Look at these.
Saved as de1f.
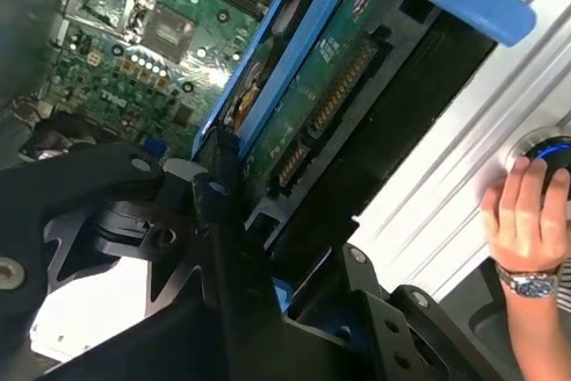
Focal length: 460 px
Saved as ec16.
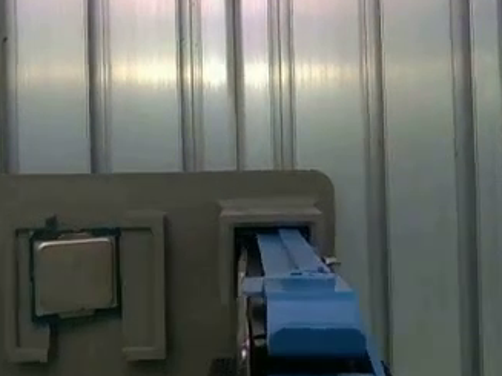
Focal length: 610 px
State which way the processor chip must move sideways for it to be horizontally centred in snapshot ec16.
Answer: right
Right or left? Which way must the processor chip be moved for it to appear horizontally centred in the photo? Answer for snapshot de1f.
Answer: right
